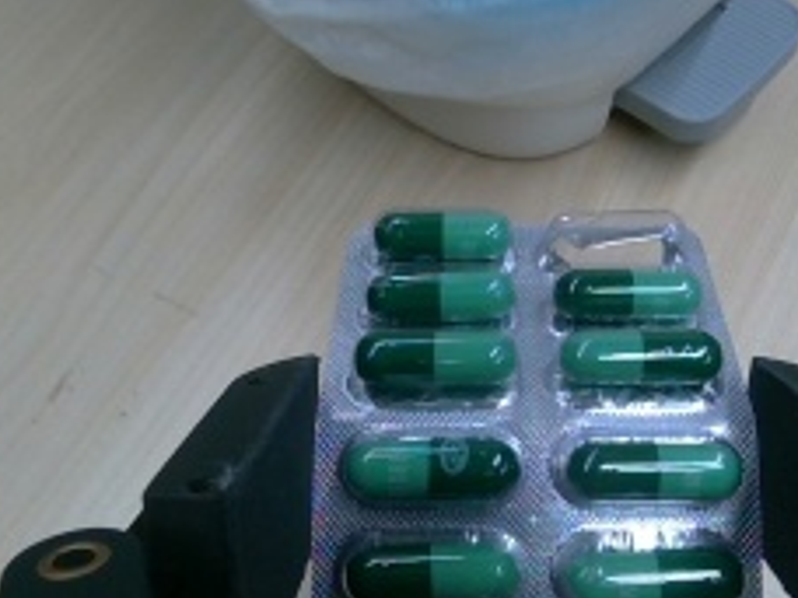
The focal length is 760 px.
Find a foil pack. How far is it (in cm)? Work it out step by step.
Pixel: (537, 480)
Edge pixels: (313, 493), (757, 493)
Size in the image = 757 - 313 = 444 px
Actual size ≈ 4.9 cm
Depth = focal length · actual size / size in the image = 760 · 4.9 / 444 = 8.4 cm
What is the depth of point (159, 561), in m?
0.066
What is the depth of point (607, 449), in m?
0.081
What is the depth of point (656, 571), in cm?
7.9
